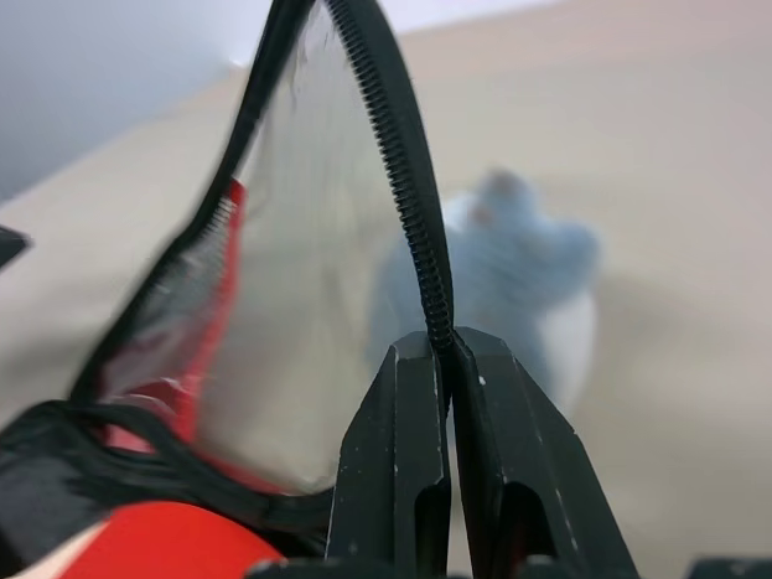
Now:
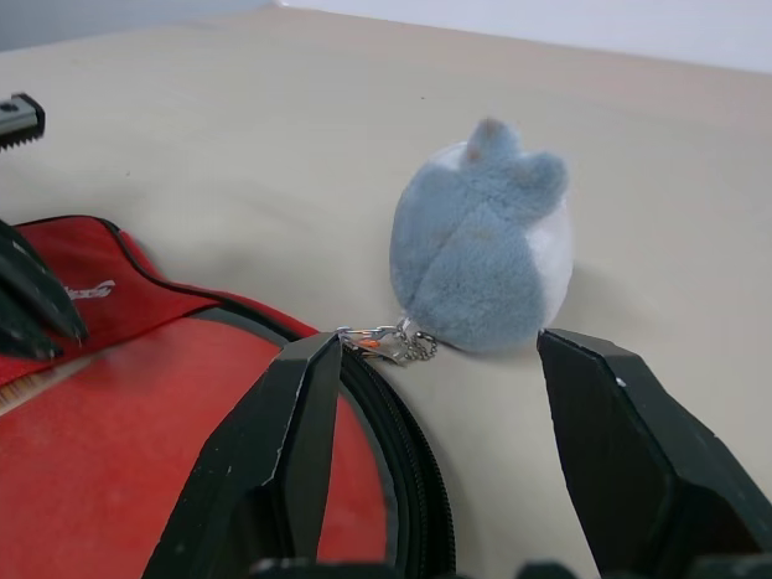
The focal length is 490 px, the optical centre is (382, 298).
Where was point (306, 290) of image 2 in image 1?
[282, 415]
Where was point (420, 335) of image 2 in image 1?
hidden
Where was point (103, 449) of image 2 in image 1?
out of view
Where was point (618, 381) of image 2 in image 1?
on the gripper
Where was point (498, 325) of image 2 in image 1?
hidden
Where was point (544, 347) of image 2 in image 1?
on the gripper
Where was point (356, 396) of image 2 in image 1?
hidden
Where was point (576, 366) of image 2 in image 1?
on the gripper
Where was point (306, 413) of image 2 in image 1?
on the gripper
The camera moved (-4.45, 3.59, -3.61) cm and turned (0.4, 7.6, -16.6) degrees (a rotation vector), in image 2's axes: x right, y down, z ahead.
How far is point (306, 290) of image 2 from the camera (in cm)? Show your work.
Same point in image 1: (282, 415)
Lens distortion: small
With the camera's turn undone = (282, 415) rotated by (-0.4, -7.6, 16.6) degrees = (181, 379)
Parallax in x = 181 - 306 = -125 px
Pixels from centre = 181 - 382 = -201 px
Depth = (focal length × move right - pixels from centre × move ahead) / parallax = (490 × (-4.45) - (-201) × (-3.61)) / (-125) = (-2180.5 - 725.61) / (-125) = -2906.11 / (-125) = 23.2 cm
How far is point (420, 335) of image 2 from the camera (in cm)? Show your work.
Same point in image 1: hidden, so can't triangulate
Depth ≈ 20.1 cm
